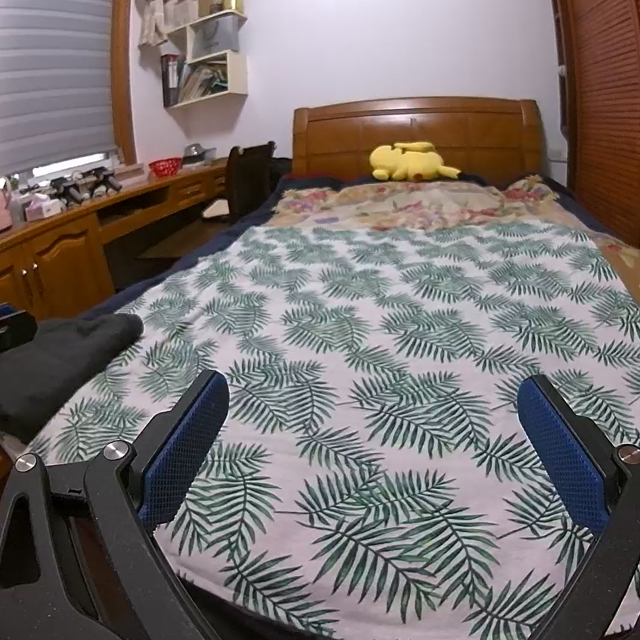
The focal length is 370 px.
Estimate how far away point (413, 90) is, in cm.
192.9
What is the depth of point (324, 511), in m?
0.30
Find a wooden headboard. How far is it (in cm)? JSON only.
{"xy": [487, 138], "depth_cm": 185.9}
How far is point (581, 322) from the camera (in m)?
0.58
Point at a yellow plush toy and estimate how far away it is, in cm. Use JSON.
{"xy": [417, 161], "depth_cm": 179.2}
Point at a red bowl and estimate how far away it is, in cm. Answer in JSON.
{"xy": [166, 167], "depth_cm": 181.9}
